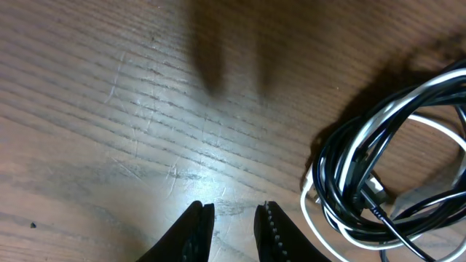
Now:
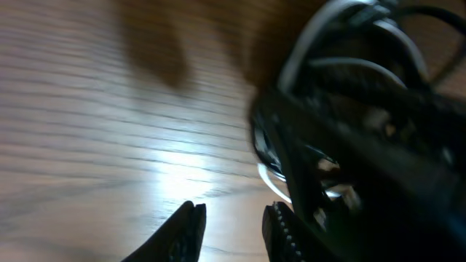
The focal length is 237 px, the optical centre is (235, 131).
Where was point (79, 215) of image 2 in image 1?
[143, 197]
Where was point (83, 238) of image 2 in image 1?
[140, 218]
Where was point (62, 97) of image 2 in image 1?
[164, 87]
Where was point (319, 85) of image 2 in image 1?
moved
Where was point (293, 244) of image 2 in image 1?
on the gripper
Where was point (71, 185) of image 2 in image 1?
[146, 167]
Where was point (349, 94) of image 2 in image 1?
moved
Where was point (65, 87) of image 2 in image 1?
[170, 79]
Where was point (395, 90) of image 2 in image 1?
moved
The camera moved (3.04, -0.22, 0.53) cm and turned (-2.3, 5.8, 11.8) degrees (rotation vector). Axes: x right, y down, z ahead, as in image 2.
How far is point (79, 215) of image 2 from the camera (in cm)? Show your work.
Same point in image 1: (143, 197)
Lens distortion: small
With the camera's turn undone = (143, 197) rotated by (2.3, -5.8, -11.8) degrees = (131, 210)
Parallax in x = 131 - 79 = 52 px
Pixels from centre = 131 - 235 = -104 px
Depth = (focal length * move right - pixels from centre * move ahead) / parallax = (237 * 3.04 - (-104) * 0.53) / 52 = (720.48 - (-55.12)) / 52 = 775.6 / 52 = 14.9 cm
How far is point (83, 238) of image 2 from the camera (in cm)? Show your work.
Same point in image 1: (140, 218)
Lens distortion: small
With the camera's turn undone = (140, 218) rotated by (2.3, -5.8, -11.8) degrees = (133, 231)
Parallax in x = 133 - 83 = 50 px
Pixels from centre = 133 - 235 = -102 px
Depth = (focal length * move right - pixels from centre * move ahead) / parallax = (237 * 3.04 - (-102) * 0.53) / 50 = (720.48 - (-54.06)) / 50 = 774.54 / 50 = 15.5 cm
